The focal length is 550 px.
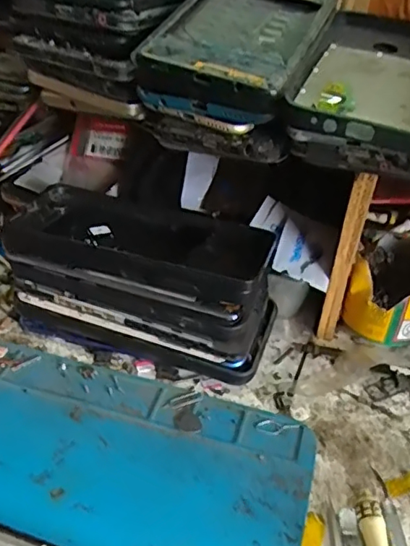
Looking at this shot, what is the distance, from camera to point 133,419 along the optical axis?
328 mm

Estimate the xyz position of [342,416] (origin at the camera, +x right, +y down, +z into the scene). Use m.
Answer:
(0.088, 0.092, 0.344)

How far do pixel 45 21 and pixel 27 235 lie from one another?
0.125 m

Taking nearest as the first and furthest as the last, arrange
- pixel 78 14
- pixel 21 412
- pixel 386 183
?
pixel 78 14
pixel 21 412
pixel 386 183

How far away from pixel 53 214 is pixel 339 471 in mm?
244

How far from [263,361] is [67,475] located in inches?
6.03

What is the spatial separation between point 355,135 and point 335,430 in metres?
0.179

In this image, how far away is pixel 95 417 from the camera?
0.329 m

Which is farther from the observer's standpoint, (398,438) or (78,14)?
(398,438)

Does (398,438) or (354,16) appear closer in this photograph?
(398,438)

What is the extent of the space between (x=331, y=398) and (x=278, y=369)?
0.041m

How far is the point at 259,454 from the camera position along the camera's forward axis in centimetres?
31.4

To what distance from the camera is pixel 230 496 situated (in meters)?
0.290

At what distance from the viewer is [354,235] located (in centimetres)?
35.1

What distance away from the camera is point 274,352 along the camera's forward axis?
0.389m

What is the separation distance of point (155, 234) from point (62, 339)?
98 millimetres

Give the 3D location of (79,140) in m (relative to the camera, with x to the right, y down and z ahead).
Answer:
(-0.105, -0.110, 0.475)

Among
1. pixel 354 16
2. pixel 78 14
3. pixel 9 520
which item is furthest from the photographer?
pixel 354 16

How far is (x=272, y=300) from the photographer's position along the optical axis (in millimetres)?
395

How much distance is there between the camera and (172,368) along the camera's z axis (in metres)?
0.366

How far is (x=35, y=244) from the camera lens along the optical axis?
355 mm

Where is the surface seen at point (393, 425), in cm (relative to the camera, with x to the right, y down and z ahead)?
(11.9, 9.7, 33.9)
